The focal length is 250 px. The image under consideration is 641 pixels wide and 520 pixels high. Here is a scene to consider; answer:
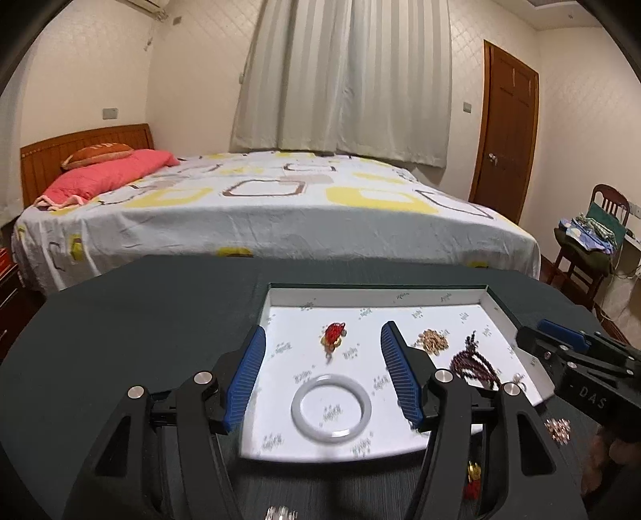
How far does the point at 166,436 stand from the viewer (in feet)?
0.463

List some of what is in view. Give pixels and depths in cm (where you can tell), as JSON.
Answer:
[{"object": "chair", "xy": [583, 258]}, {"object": "table", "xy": [140, 320], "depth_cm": 26.4}, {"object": "dark red bead bracelet", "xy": [475, 364]}, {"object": "pinkish brooch", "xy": [558, 428]}, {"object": "white tray", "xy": [377, 296], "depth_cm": 31.4}, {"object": "white bangle", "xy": [331, 408]}]

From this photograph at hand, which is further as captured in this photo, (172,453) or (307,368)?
(307,368)

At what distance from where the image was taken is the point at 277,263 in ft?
1.471

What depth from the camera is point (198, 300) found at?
0.324 m

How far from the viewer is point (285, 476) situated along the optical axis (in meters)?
0.135

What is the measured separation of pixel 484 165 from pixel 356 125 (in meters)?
1.212

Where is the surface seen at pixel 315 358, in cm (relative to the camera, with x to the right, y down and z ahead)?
(-0.9, 9.4, 24.3)

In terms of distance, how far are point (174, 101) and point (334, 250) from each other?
6.637ft

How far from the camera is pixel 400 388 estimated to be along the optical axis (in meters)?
0.084

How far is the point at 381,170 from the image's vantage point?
120.2cm

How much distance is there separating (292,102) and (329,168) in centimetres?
85.8

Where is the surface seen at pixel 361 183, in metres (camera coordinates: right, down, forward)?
(0.121, -0.272, 0.751)

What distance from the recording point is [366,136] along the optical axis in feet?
5.178

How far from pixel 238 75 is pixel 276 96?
0.393 m

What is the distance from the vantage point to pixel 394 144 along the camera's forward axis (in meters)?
1.598

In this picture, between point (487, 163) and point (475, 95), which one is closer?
point (475, 95)

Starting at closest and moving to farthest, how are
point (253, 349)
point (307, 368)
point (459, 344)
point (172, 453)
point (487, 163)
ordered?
point (253, 349), point (172, 453), point (307, 368), point (459, 344), point (487, 163)
